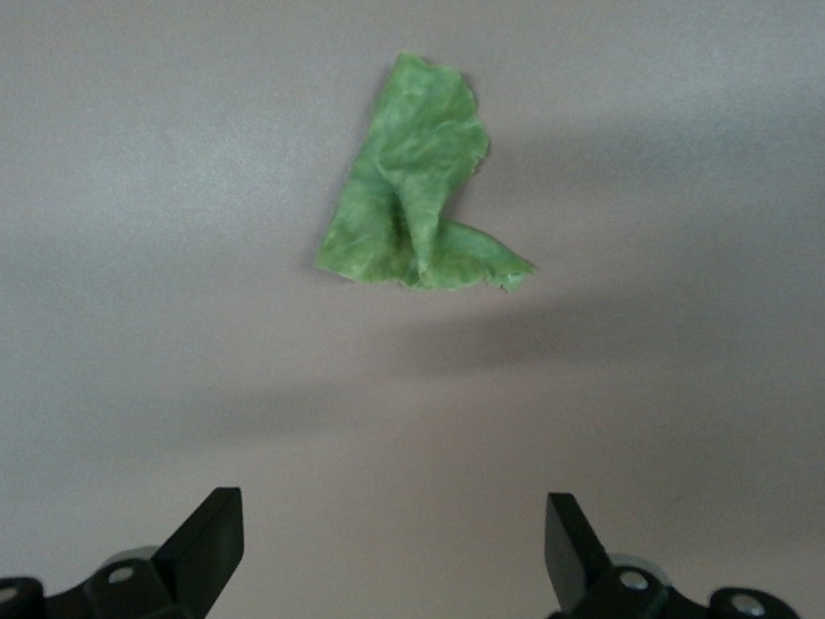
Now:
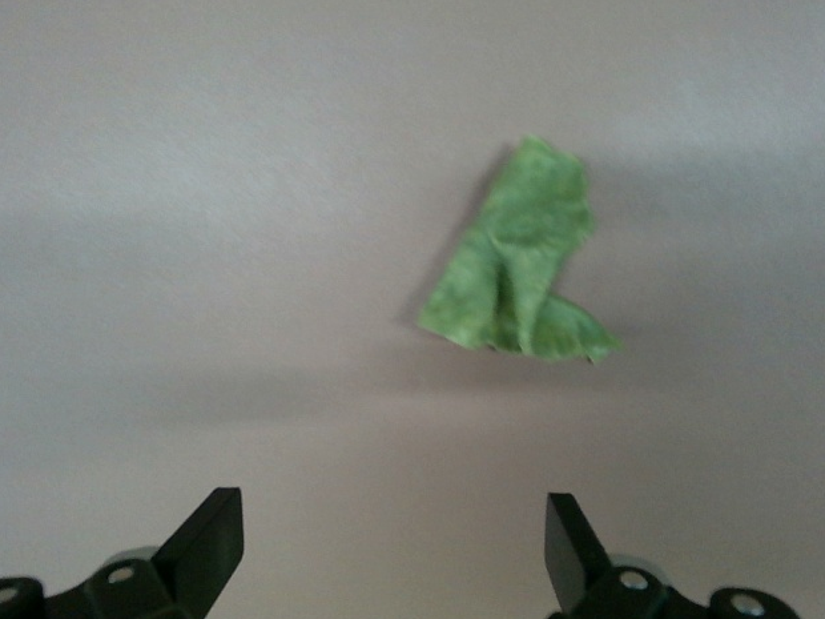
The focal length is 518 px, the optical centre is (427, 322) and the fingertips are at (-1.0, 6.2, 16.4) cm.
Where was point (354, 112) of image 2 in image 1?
[225, 49]
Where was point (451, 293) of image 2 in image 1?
[343, 229]
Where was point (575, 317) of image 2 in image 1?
[480, 244]
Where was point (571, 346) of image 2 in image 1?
[476, 274]
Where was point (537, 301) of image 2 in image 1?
[432, 227]
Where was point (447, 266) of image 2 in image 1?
[339, 203]
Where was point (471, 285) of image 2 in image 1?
[362, 218]
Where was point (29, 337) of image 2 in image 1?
out of view
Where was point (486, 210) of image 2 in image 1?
[369, 138]
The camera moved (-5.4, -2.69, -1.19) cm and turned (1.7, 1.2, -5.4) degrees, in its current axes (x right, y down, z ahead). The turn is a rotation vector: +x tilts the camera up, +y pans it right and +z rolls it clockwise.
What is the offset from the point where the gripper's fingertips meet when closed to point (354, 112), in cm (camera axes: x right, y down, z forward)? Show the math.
In image 1: (225, 49)
Lens distortion: small
Without the rotation = (225, 49) rotated by (-1.7, -1.2, 5.4) degrees = (241, 48)
Parallax in x = 241 − 354 = -113 px
Pixels from centre = 241 − 427 = -186 px
Depth = (focal length × move right − pixels from centre × move ahead) ÷ parallax = (518 × (-5.4) − (-186) × (-1.19)) ÷ (-113) = (-2797.2 − 221.34) ÷ (-113) = -3018.54 ÷ (-113) = 26.7 cm
Right of the camera = (x − centre x) × depth ÷ focal length = (354 − 427) × 26.7 ÷ 518 = -3.8 cm
Down from the camera = (y − centre y) × depth ÷ focal length = (112 − 322) × 26.7 ÷ 518 = -10.8 cm
From the fingertips = (right, down, depth) − fingertips = (-3.8, -10.8, 26.7) − (-1.0, 6.2, 16.4) = (-2.8, -17.0, 10.3) cm
Between the fingers? no
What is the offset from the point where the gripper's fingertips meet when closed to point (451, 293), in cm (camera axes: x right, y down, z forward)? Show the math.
In image 1: (343, 229)
Lens distortion: small
Without the rotation = (343, 229) rotated by (-1.7, -1.2, 5.4) degrees = (341, 236)
Parallax in x = 341 − 451 = -110 px
Pixels from centre = 341 − 427 = -86 px
Depth = (focal length × move right − pixels from centre × move ahead) ÷ parallax = (518 × (-5.4) − (-86) × (-1.19)) ÷ (-110) = (-2797.2 − 102.34) ÷ (-110) = -2899.54 ÷ (-110) = 26.4 cm
Right of the camera = (x − centre x) × depth ÷ focal length = (451 − 427) × 26.4 ÷ 518 = 1.2 cm
Down from the camera = (y − centre y) × depth ÷ focal length = (293 − 322) × 26.4 ÷ 518 = -1.5 cm
From the fingertips = (right, down, depth) − fingertips = (1.2, -1.5, 26.4) − (-1.0, 6.2, 16.4) = (2.2, -7.7, 10.0) cm
Between the fingers? no
